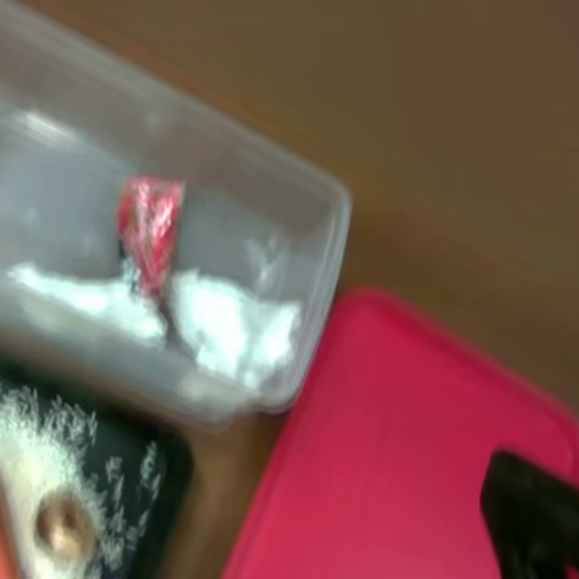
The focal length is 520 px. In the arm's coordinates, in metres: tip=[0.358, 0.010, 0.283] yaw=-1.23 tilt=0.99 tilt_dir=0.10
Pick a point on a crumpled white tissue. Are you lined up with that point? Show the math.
Crumpled white tissue: at (225, 322)
Going straight down, the gripper lands at: (81, 538)
Gap right in the image ≈ 0.080 m
Gap up in the image ≈ 0.146 m
Image right, in the arm's axes = (cos(yaw), sin(yaw)) = (cos(-1.23), sin(-1.23)) = (0.334, -0.942)
Image up, in the arm's axes = (-sin(yaw), cos(yaw)) = (0.942, 0.334)
Move = gap right × image right + gap up × image up = 0.080 × (0.334, -0.942) + 0.146 × (0.942, 0.334) = (0.164, -0.027) m
Goal = tip + move = (0.358, 0.010) + (0.164, -0.027) = (0.522, -0.017) m
Distance to move = √(0.164² + (-0.027)²) = 0.166 m
Lined up (within 0.02 m)? 0.166 ≥ 0.02, so no
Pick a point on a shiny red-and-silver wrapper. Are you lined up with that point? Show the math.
Shiny red-and-silver wrapper: at (148, 225)
Going straight down, the gripper lands at: (81, 538)
Gap right in the image ≈ 0.021 m
Gap up in the image ≈ 0.233 m
Image right, in the arm's axes = (cos(yaw), sin(yaw)) = (cos(-1.23), sin(-1.23)) = (0.334, -0.942)
Image up, in the arm's axes = (-sin(yaw), cos(yaw)) = (0.942, 0.334)
Move = gap right × image right + gap up × image up = 0.021 × (0.334, -0.942) + 0.233 × (0.942, 0.334) = (0.226, 0.058) m
Goal = tip + move = (0.358, 0.010) + (0.226, 0.058) = (0.584, 0.068) m
Distance to move = √(0.226² + 0.058²) = 0.233 m
Lined up (within 0.02 m)? 0.233 ≥ 0.02, so no
